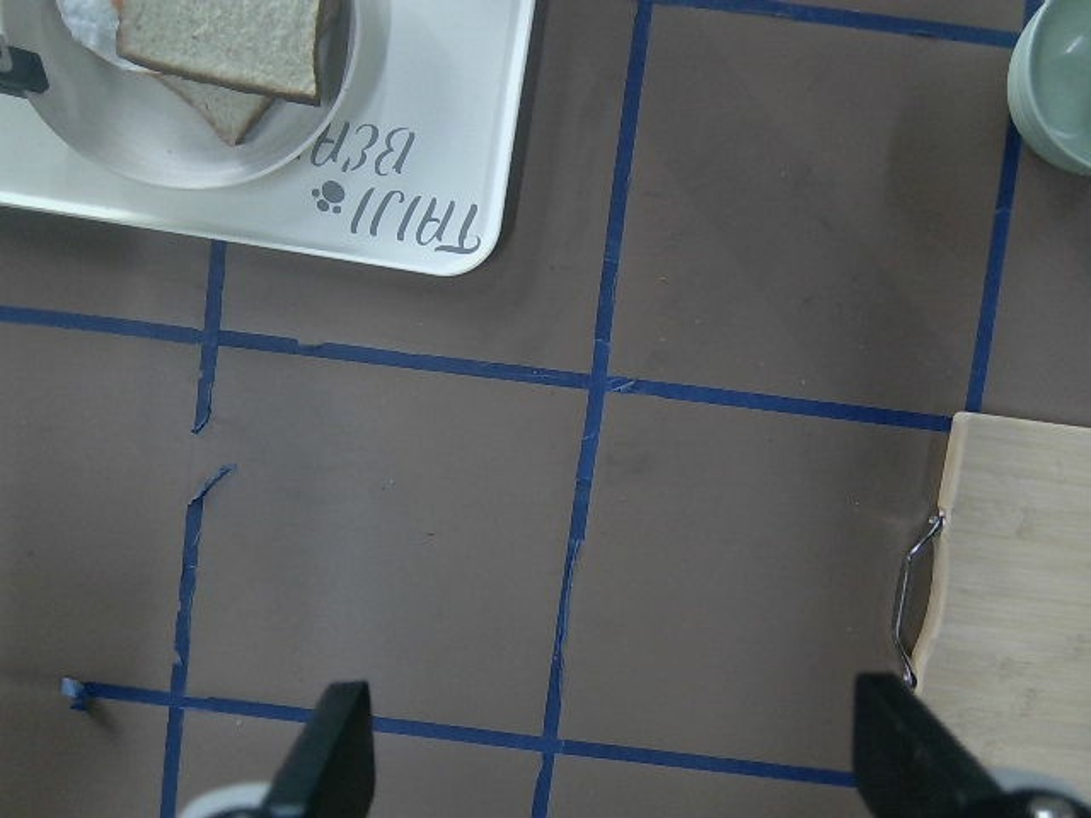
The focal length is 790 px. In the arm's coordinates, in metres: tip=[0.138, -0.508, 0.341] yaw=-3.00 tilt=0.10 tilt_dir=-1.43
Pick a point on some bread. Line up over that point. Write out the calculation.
Bread: pixel (256, 46)
Spot straight below the gripper: (570, 492)
Offset right in the image ≈ -0.170 m
Offset up in the image ≈ 0.259 m
Image right, in the arm's axes = (cos(yaw), sin(yaw)) = (cos(-3.00), sin(-3.00)) = (-0.990, -0.141)
Image up, in the arm's axes = (-sin(yaw), cos(yaw)) = (0.141, -0.990)
Move = offset right × image right + offset up × image up = -0.170 × (-0.990, -0.141) + 0.259 × (0.141, -0.990) = (0.205, -0.232) m
New position = tip + move = (0.138, -0.508) + (0.205, -0.232) = (0.343, -0.740) m
Length of the move = √(0.205² + (-0.232)²) = 0.310 m
Lined up to begin with (within 0.02 m)? 0.310 ≥ 0.02, so no
